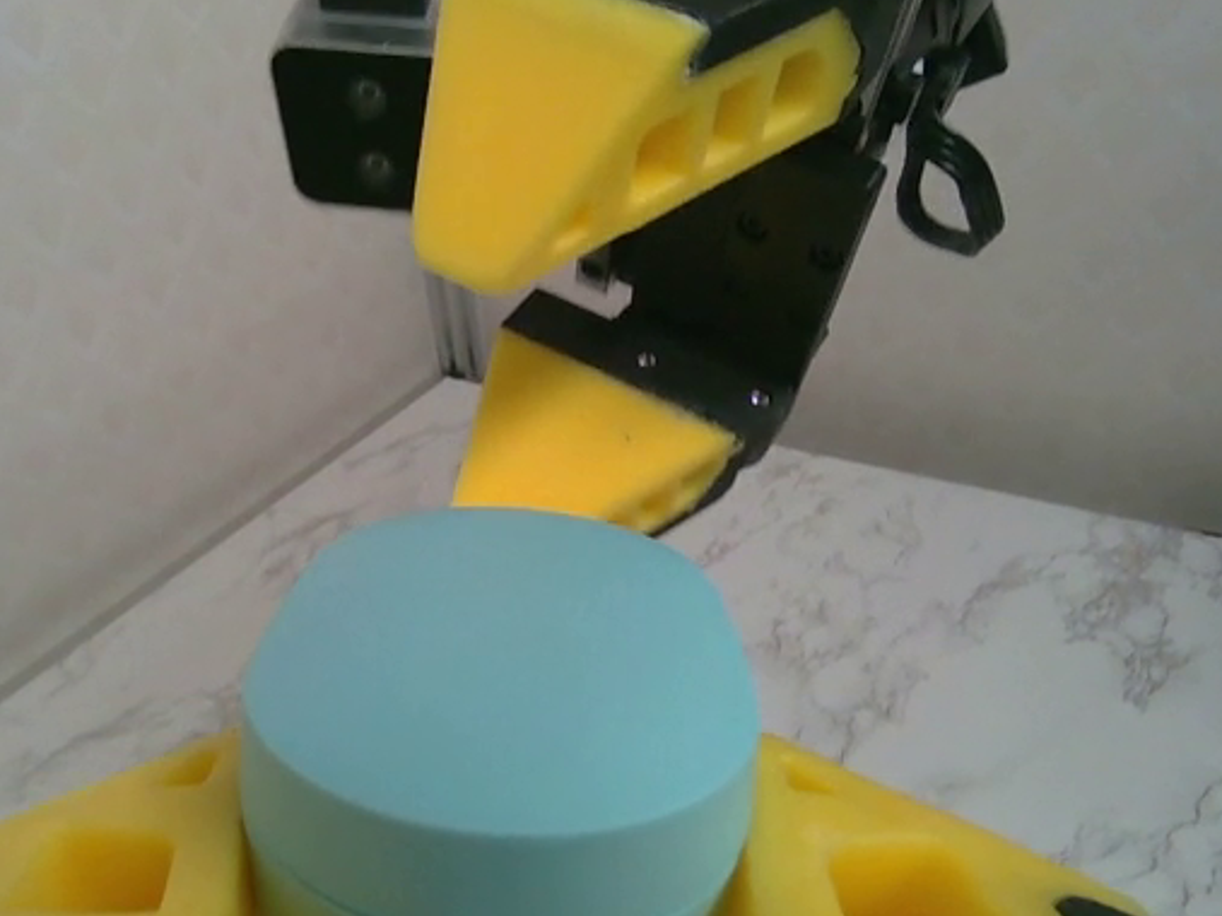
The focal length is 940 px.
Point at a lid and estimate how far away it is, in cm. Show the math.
Location: (504, 712)
Opposite edges: (245, 710), (755, 742)
Size in pixels = √((755 - 245)² + (742 - 710)²) = 511 px
True size ≈ 3.5 cm
Distance = focal length · true size / size in pixels = 940 · 3.5 / 511 = 6.4 cm
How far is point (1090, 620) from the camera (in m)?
0.555
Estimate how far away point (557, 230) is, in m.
0.112
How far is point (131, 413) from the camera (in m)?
0.689
